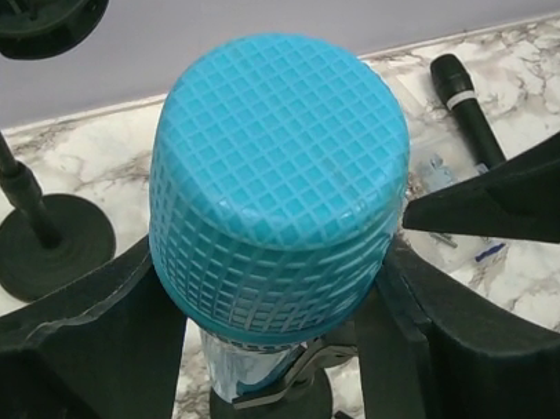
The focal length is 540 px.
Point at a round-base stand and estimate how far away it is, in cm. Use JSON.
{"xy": [29, 270], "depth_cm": 49.0}
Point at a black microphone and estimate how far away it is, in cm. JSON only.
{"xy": [453, 82], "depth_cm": 67.4}
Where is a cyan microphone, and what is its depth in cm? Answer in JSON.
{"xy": [280, 160], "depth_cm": 8.1}
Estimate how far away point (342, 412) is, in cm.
48.2
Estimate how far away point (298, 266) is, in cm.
8.1
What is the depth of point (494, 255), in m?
0.600
